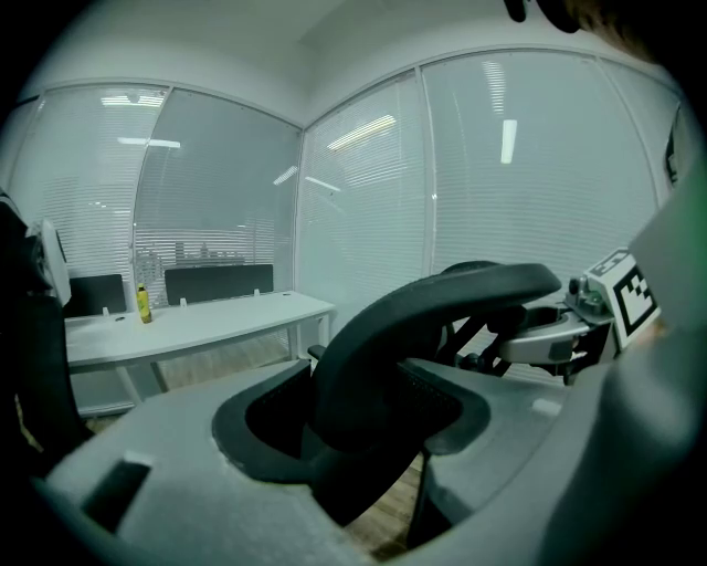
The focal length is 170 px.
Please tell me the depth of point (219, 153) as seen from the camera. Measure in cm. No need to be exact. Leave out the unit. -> 85
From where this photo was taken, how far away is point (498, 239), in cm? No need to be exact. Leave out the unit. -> 57
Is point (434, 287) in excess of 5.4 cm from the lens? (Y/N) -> Y
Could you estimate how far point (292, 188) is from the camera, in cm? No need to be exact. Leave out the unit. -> 138
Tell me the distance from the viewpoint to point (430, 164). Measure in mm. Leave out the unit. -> 706
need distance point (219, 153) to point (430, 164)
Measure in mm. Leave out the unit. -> 1440
